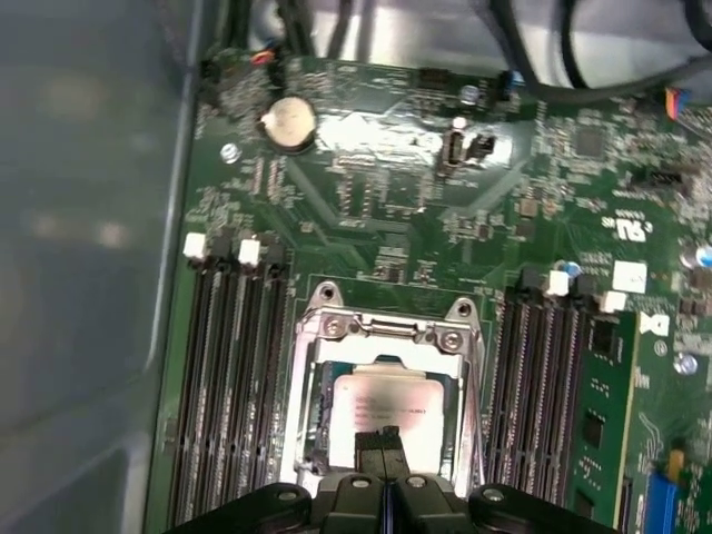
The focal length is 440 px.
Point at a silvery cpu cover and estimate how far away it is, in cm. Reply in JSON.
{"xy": [384, 330], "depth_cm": 17.4}
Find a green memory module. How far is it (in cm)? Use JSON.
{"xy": [600, 412], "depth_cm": 15.9}
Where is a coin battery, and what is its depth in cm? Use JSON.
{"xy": [292, 119], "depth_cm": 17.5}
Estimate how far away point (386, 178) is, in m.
0.181
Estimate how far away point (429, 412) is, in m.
0.170
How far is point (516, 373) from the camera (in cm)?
17.6
